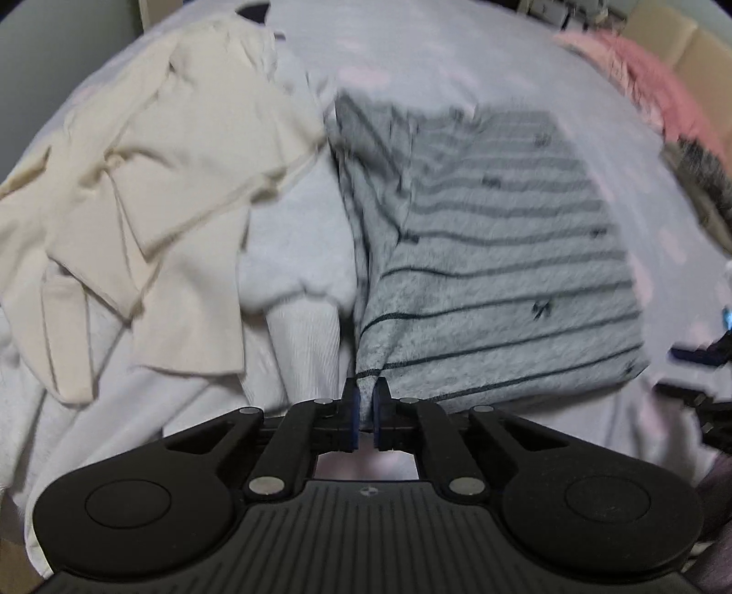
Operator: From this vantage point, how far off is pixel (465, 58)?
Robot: 50.4 cm.
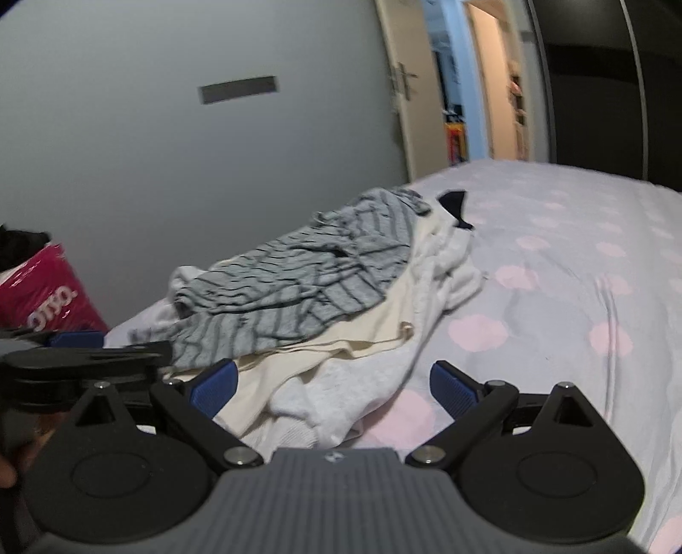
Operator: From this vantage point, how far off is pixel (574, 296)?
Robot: 32.4 cm.
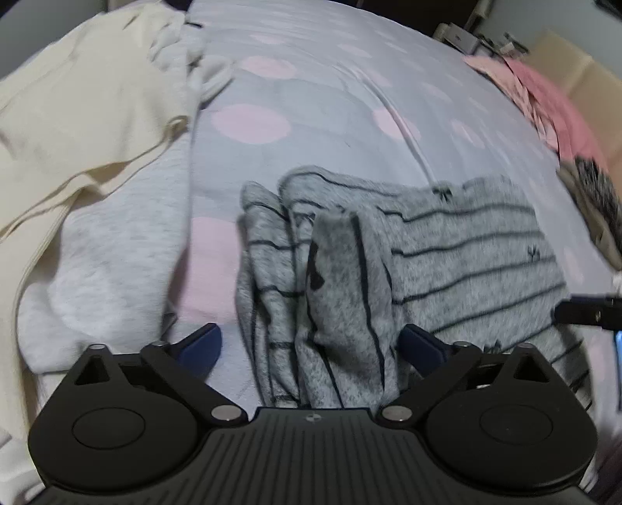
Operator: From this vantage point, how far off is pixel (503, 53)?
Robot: 118.8 cm.
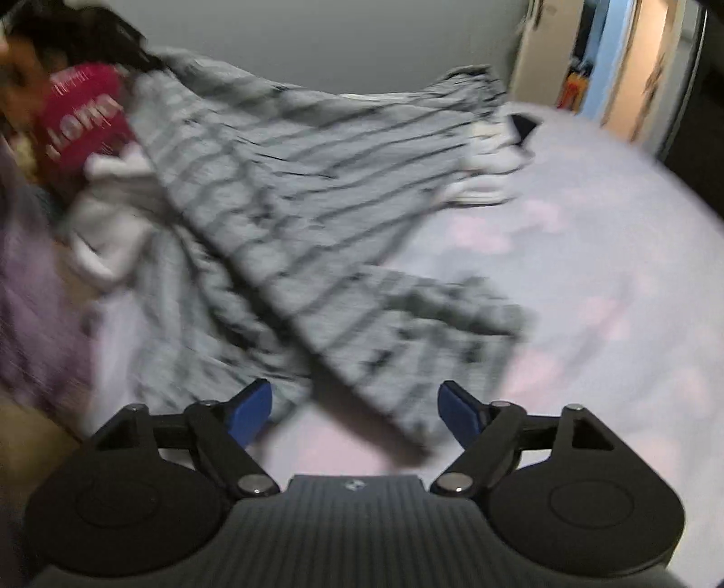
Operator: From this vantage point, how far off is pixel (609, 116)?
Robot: 210.1 cm.
